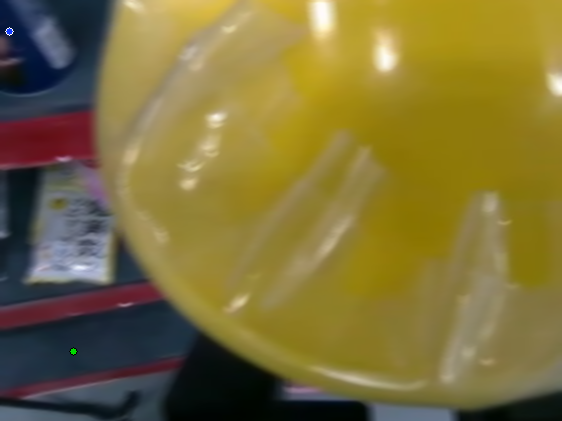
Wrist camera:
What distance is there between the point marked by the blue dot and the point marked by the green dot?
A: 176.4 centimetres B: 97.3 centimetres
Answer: B
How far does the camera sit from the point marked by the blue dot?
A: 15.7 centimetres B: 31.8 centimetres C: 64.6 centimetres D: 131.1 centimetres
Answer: B
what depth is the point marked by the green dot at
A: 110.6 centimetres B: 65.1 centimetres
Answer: A
